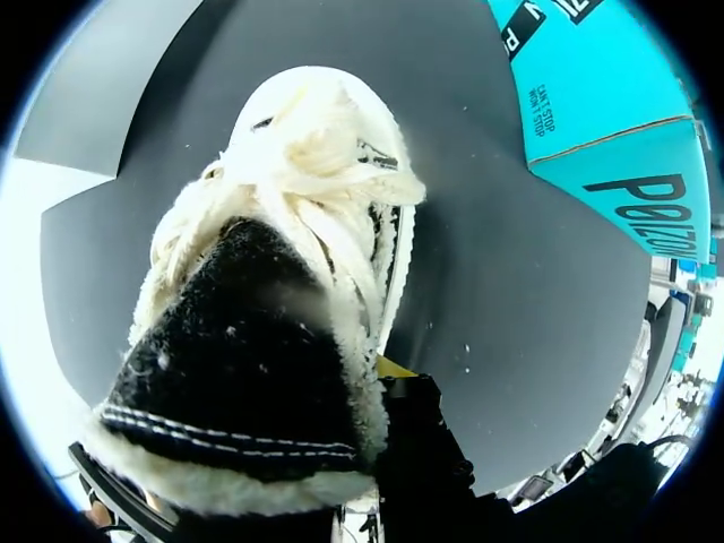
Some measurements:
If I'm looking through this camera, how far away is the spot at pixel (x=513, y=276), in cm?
15.4 cm
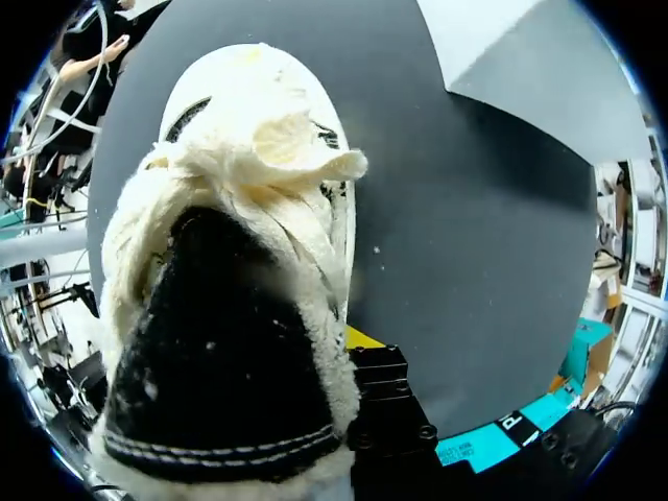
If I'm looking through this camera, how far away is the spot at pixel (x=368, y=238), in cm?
13.7 cm
